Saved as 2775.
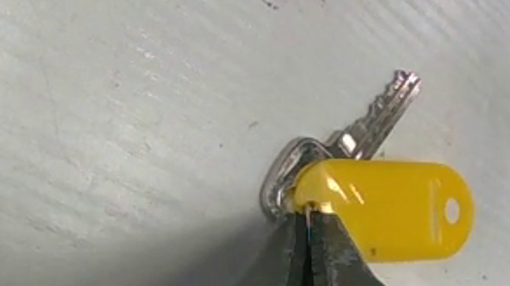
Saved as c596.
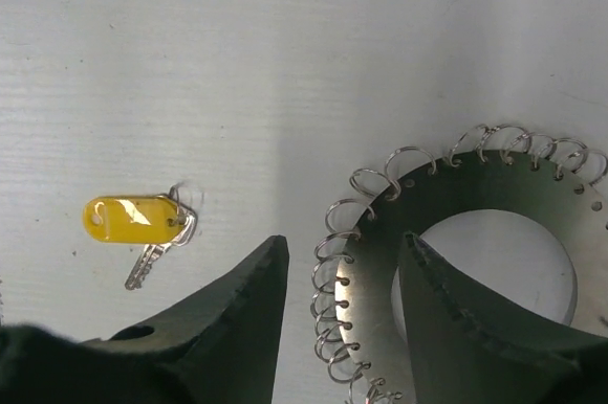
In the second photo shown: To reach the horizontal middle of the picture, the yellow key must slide right.
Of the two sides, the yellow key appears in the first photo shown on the right.
